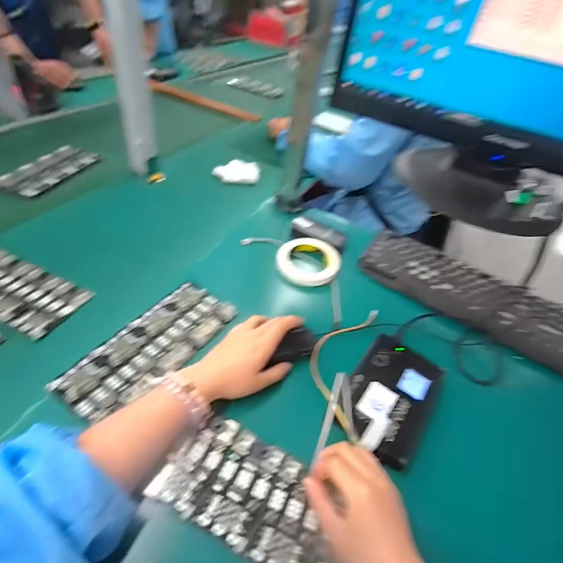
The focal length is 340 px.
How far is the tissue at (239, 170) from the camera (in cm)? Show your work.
Endpoints: (211, 170), (260, 172)
Real size ≈ 12.1 cm
Size in pixels = √((260 - 211)² + (172 - 170)²) = 49 px
Depth = focal length · real size / size in pixels = 340 · 12.1 / 49 = 84.0 cm
